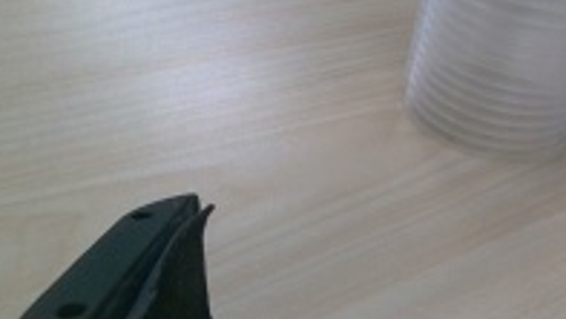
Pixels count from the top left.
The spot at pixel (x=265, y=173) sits 21 cm from the camera.
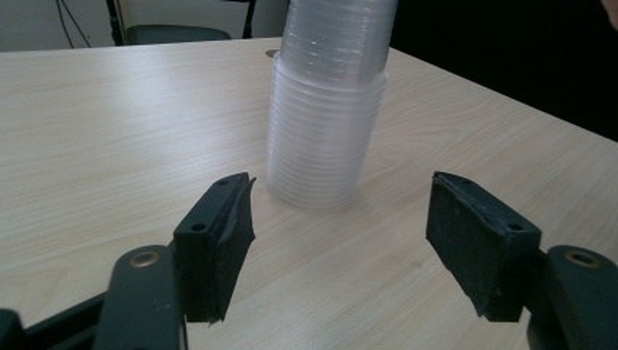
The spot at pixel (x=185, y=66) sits 40 cm from the camera.
